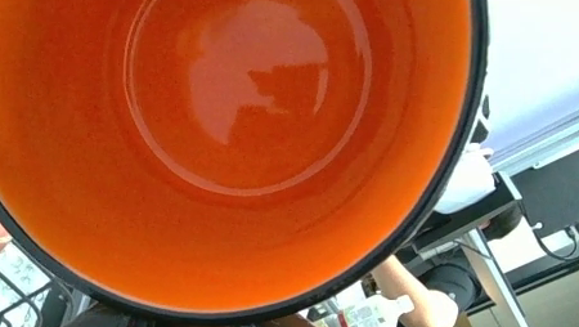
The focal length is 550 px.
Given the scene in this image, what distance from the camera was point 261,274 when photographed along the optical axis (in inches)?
4.22

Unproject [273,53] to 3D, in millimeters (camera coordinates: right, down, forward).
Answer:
(-4, -27, 139)

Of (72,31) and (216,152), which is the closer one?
(72,31)

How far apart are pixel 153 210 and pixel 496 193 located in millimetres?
586

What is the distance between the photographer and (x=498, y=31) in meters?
0.79

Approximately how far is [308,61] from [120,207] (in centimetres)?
5.7

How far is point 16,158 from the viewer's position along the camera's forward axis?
104 mm

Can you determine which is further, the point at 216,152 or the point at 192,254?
the point at 216,152

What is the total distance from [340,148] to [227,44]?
0.128ft

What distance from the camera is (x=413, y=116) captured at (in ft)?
0.35

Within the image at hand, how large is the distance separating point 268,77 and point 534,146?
2.644ft

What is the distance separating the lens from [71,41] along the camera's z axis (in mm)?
122

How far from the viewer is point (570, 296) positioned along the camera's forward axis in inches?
174.44

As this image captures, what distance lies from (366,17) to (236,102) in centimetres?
3.8

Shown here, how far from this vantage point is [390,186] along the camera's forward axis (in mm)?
106

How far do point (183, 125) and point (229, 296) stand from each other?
5.5 cm

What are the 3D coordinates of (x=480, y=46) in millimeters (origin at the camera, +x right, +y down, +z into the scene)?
(29, -18, 92)

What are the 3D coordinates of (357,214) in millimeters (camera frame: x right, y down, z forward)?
(12, 10, 109)

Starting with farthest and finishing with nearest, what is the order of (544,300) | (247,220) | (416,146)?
1. (544,300)
2. (247,220)
3. (416,146)

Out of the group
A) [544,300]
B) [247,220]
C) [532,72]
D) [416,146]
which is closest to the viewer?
[416,146]

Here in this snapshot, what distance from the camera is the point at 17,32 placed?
0.11m

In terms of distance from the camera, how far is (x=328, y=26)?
13.2 cm

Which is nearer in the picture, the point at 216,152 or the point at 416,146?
the point at 416,146
